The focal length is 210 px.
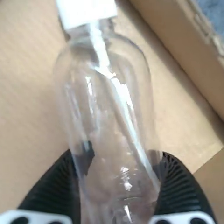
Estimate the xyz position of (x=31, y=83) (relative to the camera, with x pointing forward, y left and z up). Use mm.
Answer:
(105, 39, 14)

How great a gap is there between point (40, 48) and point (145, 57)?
0.049m

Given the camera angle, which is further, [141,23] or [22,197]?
[22,197]

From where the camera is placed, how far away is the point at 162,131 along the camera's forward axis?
0.360ft

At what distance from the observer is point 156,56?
0.100 meters

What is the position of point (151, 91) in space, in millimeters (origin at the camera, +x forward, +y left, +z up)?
(104, -19, 10)

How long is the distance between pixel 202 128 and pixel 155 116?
2.7 cm

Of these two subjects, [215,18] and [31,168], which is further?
[31,168]

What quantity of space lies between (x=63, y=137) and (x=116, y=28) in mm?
60

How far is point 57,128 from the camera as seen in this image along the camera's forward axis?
0.364ft

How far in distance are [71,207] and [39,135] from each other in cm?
4.4

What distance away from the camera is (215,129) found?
11.0cm

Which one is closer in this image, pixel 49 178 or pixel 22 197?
pixel 49 178

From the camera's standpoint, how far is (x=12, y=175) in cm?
11.9

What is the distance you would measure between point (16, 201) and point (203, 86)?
119mm

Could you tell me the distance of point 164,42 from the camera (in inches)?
3.81

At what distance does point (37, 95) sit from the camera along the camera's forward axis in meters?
0.107

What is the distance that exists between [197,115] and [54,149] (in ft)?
0.256

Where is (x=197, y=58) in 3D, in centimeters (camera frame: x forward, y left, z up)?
(8.3, -3.5, 2.2)

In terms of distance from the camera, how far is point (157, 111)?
10.8cm

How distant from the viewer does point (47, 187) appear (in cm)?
8.9
